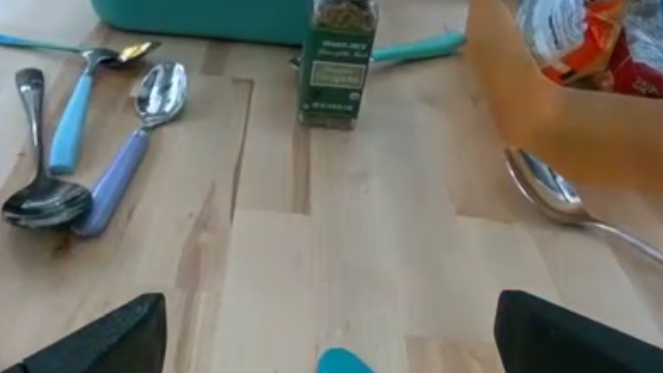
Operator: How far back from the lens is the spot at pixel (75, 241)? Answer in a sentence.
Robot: It's roughly 273 millimeters from the lens.
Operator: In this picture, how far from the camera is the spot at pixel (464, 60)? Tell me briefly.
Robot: Around 522 millimeters.
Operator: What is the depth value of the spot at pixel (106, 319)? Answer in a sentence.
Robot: I'd estimate 88 millimeters.
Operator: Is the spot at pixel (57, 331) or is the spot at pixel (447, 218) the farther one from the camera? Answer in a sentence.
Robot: The spot at pixel (447, 218) lies farther out.
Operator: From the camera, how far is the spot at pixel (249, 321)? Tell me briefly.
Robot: About 252 millimeters.
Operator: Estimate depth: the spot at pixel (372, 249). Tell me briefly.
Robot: Roughly 305 millimeters.
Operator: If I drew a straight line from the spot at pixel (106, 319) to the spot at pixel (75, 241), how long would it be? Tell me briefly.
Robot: Roughly 208 millimeters.
